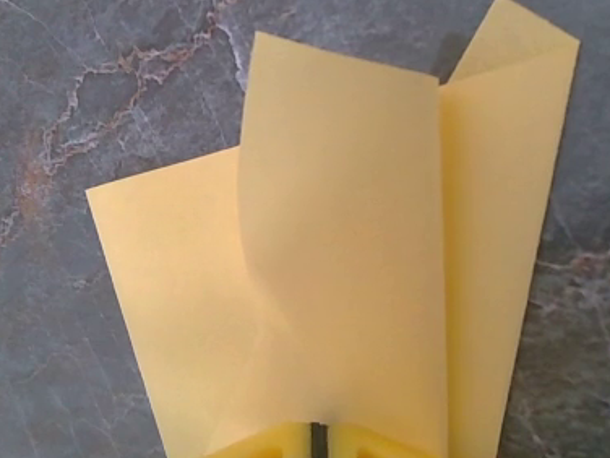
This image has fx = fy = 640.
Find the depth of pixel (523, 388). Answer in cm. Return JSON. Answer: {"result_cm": 7.3}
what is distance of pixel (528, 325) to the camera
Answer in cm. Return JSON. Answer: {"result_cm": 7.1}
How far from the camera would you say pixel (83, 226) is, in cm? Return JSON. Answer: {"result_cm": 11.9}
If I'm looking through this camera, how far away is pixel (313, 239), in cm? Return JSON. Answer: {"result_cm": 8.4}
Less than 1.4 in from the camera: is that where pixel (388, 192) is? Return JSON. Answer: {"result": false}
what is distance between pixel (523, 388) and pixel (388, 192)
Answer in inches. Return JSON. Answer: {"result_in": 1.1}
